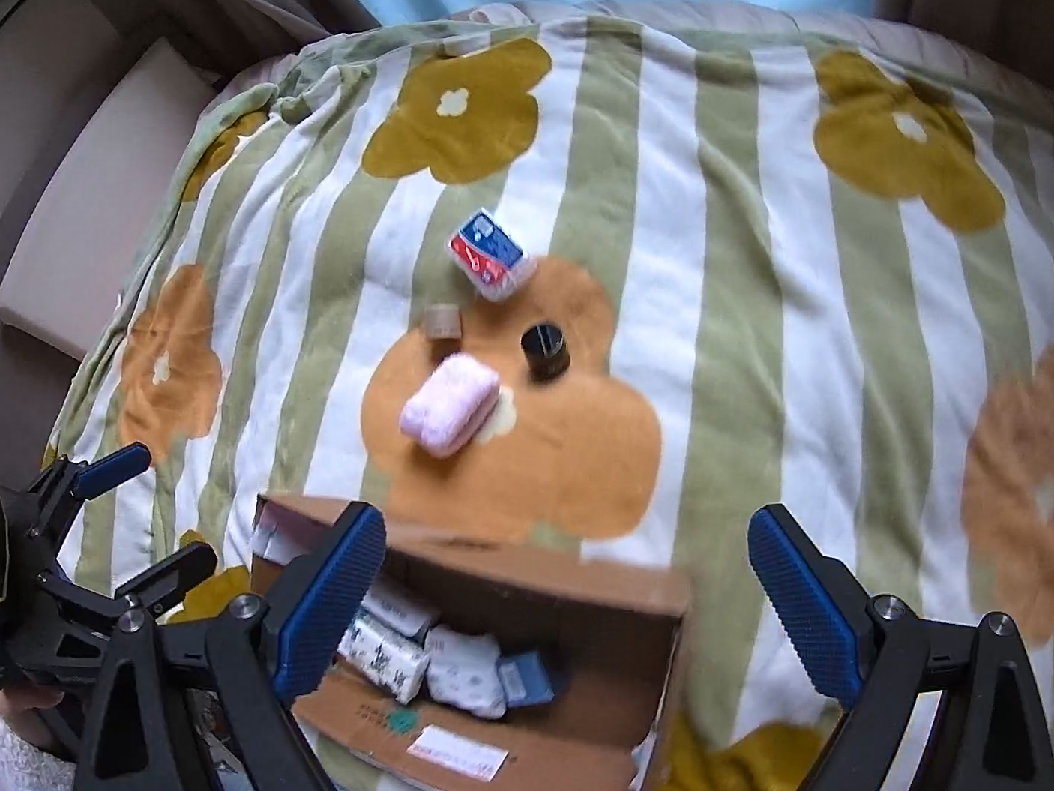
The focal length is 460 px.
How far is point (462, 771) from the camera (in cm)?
21.4
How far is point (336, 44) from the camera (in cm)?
54.8
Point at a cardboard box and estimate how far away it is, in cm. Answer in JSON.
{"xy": [568, 775], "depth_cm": 22.0}
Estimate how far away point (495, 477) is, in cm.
34.0
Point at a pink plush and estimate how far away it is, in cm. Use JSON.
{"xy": [447, 409], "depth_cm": 33.3}
